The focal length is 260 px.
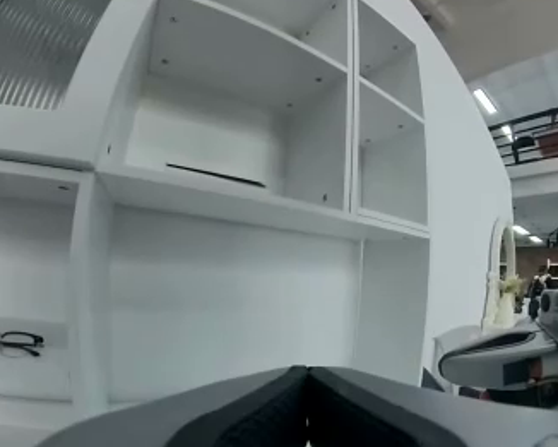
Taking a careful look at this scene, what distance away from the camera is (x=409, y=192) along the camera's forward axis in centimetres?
65.2

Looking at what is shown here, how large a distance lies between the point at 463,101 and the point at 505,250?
1.219 meters

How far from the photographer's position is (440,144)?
1.123 m

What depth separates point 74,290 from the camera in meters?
0.260

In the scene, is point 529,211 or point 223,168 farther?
point 529,211

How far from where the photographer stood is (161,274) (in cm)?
53.2

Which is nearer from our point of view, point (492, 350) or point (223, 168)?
point (492, 350)

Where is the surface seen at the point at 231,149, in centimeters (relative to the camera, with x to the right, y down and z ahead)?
(-11.6, -18.1, 62.7)

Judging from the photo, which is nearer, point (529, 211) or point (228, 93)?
point (228, 93)

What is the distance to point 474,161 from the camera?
4.494 feet

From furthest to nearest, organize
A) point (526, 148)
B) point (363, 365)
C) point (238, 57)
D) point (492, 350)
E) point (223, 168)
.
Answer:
point (526, 148) → point (363, 365) → point (223, 168) → point (238, 57) → point (492, 350)

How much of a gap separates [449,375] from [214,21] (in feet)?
2.004

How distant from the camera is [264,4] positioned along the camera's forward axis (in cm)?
64.1

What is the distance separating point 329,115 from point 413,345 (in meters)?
0.605

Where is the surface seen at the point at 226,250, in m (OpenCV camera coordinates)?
(-0.123, 0.064, 0.604)

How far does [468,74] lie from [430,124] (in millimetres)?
4256

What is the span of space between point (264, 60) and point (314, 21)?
1.148ft

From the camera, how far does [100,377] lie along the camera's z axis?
364 mm

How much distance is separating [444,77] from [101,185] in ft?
5.769

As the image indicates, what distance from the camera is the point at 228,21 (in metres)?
0.401

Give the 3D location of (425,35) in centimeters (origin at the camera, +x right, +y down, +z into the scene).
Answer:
(85.9, -117.0, 125.2)

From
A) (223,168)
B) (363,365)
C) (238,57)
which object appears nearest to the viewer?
(238,57)

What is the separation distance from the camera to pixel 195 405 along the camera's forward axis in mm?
66
